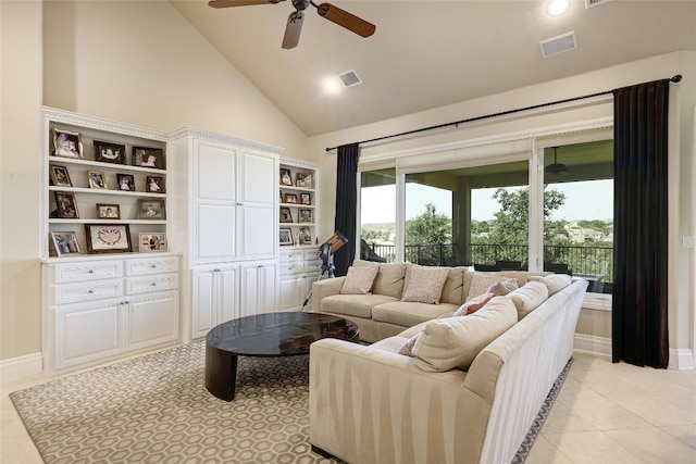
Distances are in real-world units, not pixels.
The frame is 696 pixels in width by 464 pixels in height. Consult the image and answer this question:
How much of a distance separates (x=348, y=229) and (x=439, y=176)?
5.13 feet

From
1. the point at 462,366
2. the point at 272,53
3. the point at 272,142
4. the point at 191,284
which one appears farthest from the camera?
the point at 272,142

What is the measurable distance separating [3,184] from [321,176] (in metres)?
3.93

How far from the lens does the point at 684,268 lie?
330 centimetres

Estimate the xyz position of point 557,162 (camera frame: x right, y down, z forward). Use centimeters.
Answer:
(230, -76, 400)

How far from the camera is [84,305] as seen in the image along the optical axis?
10.8 feet

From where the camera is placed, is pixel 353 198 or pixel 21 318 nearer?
pixel 21 318

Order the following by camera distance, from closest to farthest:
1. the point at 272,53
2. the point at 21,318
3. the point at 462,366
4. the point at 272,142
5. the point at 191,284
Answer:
the point at 462,366 < the point at 21,318 < the point at 191,284 < the point at 272,53 < the point at 272,142

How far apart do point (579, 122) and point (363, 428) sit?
3650mm

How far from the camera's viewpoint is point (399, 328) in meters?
3.61

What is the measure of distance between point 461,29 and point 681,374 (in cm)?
372

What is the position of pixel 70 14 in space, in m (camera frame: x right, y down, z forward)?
(-2.78, -2.17, 3.64)

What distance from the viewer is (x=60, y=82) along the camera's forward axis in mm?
3594

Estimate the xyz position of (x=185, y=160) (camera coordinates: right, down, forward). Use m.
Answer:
(-1.78, -0.79, 4.00)

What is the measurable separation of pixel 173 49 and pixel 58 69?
1312mm

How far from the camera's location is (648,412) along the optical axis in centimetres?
250

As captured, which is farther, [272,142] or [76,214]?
[272,142]

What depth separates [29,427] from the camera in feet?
7.47

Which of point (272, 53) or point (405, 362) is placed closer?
point (405, 362)

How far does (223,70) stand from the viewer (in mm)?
5043

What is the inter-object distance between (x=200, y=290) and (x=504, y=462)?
337 centimetres

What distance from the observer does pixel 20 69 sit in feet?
10.2

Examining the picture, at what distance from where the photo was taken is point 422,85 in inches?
174
